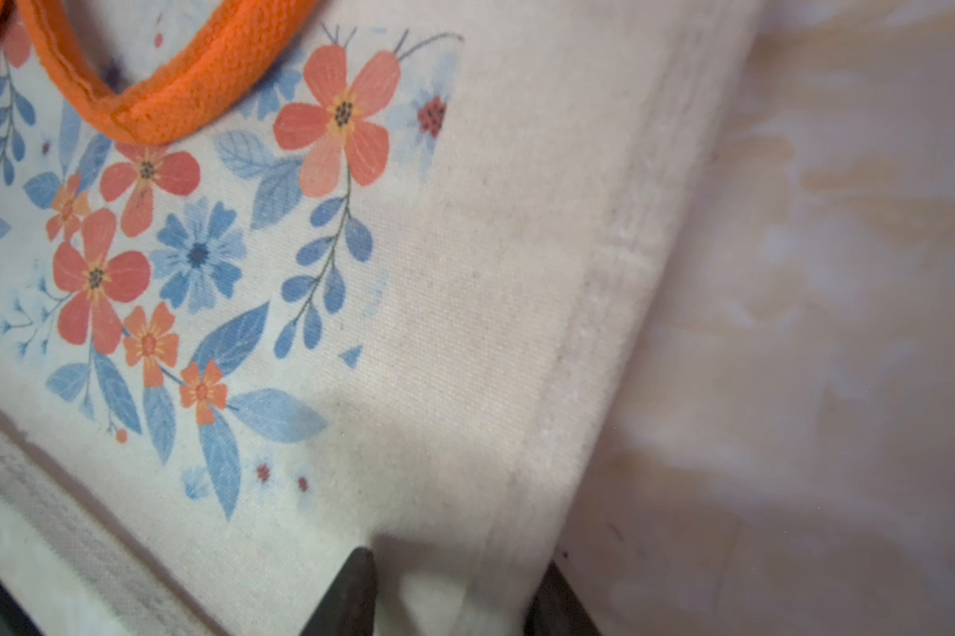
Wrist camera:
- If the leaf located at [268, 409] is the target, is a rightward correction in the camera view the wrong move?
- Yes.
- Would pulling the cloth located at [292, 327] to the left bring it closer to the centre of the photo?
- No.
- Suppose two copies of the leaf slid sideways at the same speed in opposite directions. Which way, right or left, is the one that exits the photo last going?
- Right.
